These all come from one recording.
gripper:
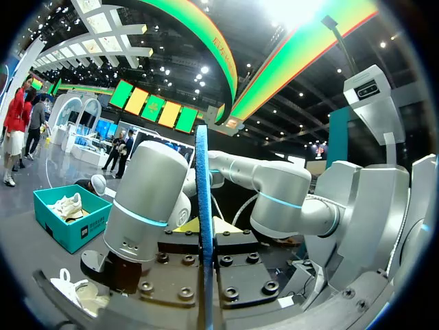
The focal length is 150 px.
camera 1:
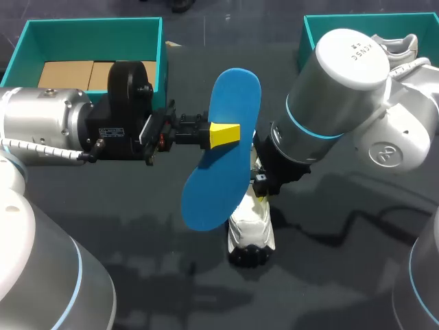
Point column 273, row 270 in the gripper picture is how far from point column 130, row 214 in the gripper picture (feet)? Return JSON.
{"result_ft": 8.2}
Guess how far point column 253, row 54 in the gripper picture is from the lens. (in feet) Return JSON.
{"result_ft": 12.3}
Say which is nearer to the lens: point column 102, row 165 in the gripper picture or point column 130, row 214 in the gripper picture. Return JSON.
{"result": "point column 130, row 214 in the gripper picture"}
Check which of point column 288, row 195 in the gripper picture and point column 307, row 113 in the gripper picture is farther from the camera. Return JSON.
{"result": "point column 307, row 113 in the gripper picture"}
